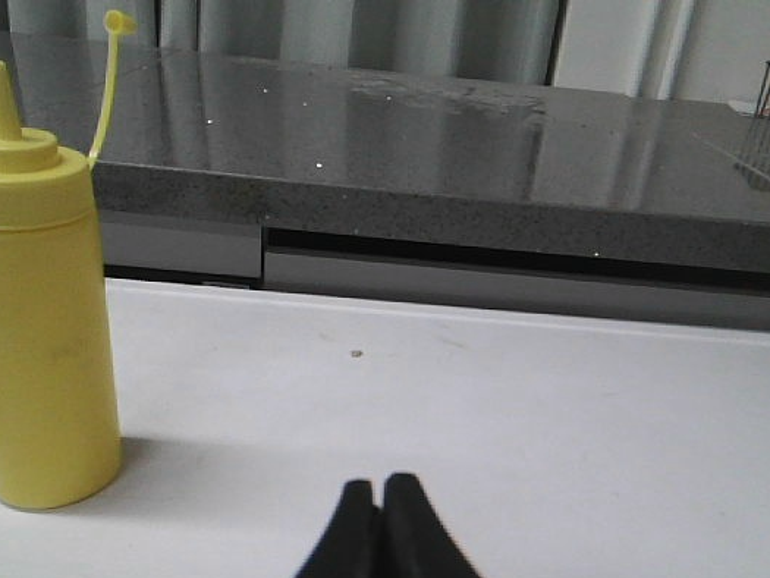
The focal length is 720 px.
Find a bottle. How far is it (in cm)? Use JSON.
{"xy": [13, 213], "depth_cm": 28.4}
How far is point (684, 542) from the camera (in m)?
0.370
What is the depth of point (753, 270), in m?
0.567
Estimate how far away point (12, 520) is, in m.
0.341
